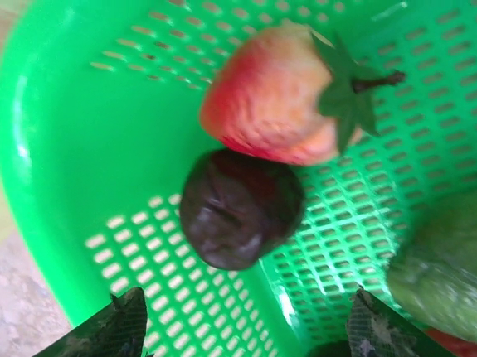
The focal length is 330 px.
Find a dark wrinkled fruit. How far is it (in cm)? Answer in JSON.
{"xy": [240, 207], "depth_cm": 13.6}
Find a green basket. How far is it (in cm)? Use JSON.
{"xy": [58, 166], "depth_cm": 12.6}
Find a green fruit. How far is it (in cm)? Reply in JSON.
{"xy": [460, 269], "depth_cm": 10.5}
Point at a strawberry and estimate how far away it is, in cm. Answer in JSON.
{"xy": [274, 95], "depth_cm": 10.7}
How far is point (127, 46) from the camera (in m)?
0.106
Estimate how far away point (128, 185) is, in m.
0.150
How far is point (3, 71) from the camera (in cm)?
10.2
